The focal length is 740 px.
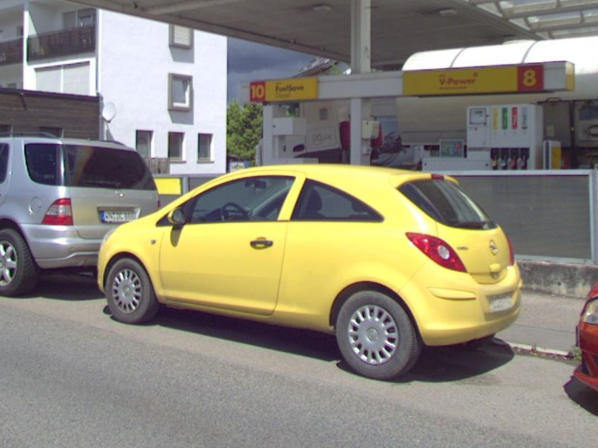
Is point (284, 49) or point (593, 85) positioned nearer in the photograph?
point (593, 85)

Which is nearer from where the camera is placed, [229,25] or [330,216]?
[330,216]

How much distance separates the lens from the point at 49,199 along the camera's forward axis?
24.6 ft

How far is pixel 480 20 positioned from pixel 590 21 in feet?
10.9

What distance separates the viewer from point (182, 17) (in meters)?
18.4

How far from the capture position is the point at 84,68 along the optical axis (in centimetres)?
2993

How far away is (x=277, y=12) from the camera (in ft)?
59.8

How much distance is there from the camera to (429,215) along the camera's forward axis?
17.2 feet

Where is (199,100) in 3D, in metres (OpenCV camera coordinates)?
(-4.72, -5.69, 34.36)

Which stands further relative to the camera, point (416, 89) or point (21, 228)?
point (416, 89)

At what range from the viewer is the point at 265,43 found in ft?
72.1

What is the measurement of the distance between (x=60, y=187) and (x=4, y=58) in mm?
28803

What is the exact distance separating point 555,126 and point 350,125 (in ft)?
12.1

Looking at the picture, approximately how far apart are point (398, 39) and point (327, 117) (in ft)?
23.4

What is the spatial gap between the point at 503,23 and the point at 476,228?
53.5 feet

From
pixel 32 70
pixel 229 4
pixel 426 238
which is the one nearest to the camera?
pixel 426 238

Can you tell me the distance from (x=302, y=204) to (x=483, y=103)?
9.80 meters

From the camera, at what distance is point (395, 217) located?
17.4ft

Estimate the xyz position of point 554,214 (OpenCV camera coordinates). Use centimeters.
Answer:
(283, -13, 866)

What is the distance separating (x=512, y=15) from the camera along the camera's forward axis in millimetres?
19642

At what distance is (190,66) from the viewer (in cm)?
3371

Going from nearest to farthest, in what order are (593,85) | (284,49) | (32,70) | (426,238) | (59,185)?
1. (426,238)
2. (59,185)
3. (593,85)
4. (284,49)
5. (32,70)

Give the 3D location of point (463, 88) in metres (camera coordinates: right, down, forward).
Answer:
(2.84, -2.33, 13.12)
